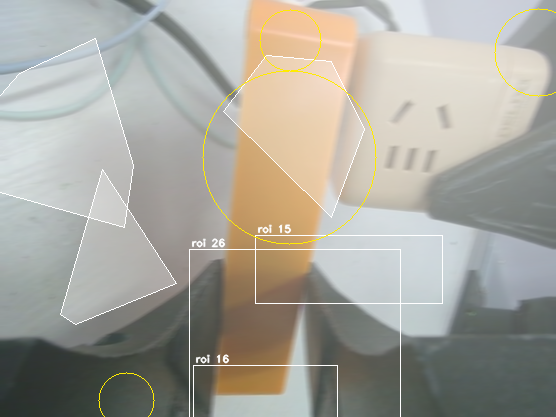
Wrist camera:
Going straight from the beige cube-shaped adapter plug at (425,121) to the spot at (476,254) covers 58 cm.
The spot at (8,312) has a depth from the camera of 13 cm.
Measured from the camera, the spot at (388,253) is 35 cm away.
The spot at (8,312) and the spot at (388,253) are 31 cm apart.
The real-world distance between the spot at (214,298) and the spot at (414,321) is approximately 34 cm.
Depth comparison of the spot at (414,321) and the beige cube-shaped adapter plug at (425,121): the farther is the spot at (414,321).
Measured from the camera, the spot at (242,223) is 11 cm away.
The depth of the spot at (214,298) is 11 cm.
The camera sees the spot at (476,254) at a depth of 59 cm.
